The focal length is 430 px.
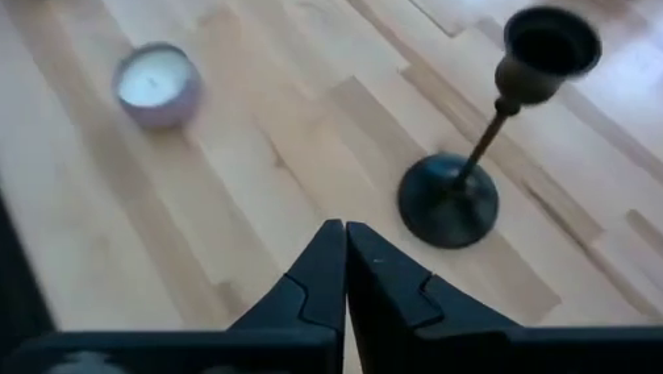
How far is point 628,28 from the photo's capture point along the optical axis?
364mm

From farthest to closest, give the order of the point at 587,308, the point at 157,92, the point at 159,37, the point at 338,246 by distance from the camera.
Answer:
1. the point at 159,37
2. the point at 157,92
3. the point at 587,308
4. the point at 338,246

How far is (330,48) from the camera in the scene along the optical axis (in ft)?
1.174

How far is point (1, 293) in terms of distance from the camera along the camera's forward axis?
28.3cm

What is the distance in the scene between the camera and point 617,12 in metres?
0.370

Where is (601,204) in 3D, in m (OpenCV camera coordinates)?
(0.189, 0.012, 0.307)

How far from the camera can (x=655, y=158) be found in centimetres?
32.0

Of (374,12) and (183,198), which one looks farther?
(374,12)

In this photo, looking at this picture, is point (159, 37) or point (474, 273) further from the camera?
point (159, 37)

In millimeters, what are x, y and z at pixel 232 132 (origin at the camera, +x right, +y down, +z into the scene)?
(-77, -43, 328)

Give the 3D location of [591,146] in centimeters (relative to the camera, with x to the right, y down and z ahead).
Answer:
(19.3, -3.0, 32.3)

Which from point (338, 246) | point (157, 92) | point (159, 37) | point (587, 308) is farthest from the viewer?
point (159, 37)

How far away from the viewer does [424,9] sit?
0.372m

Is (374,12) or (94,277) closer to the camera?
(94,277)

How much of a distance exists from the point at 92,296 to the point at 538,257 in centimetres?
30.2

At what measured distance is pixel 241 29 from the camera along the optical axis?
366 mm

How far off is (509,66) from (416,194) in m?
0.152

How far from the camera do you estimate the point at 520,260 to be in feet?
0.961

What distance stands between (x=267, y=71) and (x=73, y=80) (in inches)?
6.53

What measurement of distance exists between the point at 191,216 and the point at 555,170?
0.872ft

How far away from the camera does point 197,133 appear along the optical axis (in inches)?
12.94

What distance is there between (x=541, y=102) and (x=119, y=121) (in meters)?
0.302

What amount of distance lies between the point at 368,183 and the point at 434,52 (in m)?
0.131
